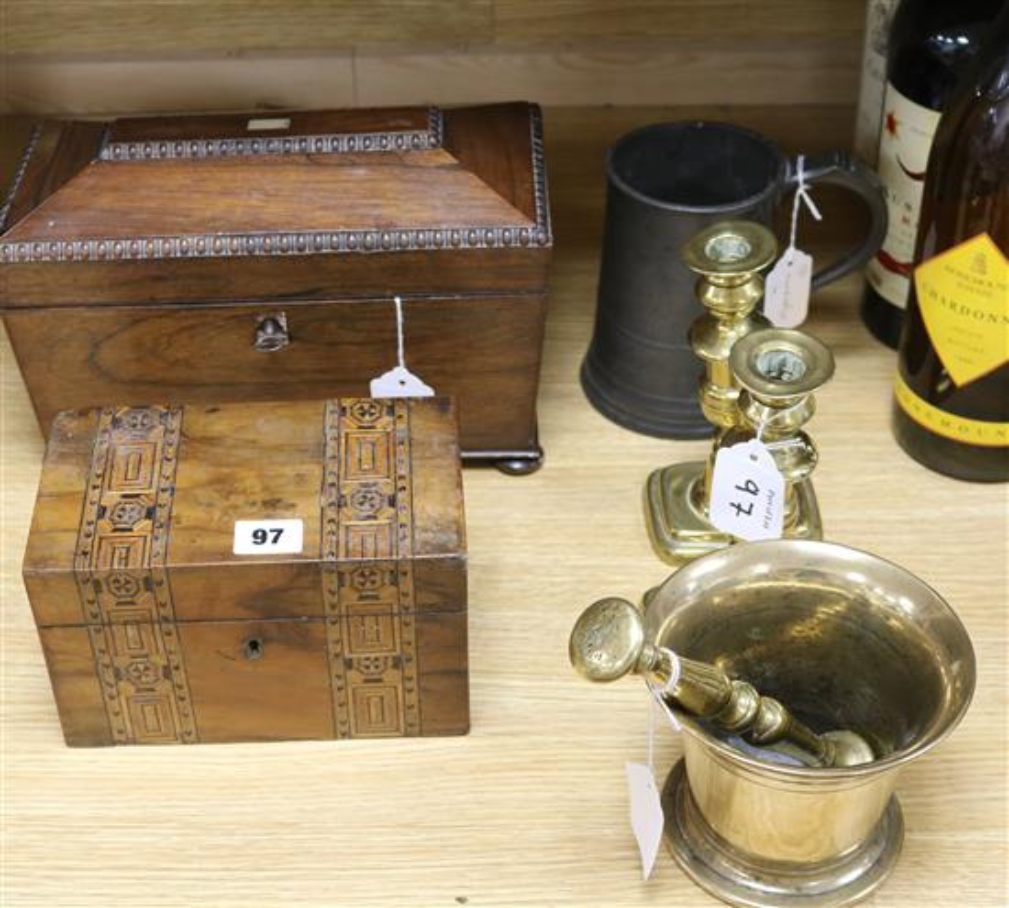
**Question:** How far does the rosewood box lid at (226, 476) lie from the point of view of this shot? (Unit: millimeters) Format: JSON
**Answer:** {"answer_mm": 1181}

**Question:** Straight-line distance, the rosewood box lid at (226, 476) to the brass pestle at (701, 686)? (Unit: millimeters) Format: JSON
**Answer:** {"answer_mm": 255}

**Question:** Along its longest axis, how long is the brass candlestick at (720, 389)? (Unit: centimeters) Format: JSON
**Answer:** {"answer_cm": 17}

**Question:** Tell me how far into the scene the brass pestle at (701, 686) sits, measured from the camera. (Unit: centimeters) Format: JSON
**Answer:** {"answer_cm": 108}

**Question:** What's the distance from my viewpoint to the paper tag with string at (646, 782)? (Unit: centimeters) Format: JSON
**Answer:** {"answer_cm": 113}

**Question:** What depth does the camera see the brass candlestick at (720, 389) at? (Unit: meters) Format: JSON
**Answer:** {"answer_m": 1.26}

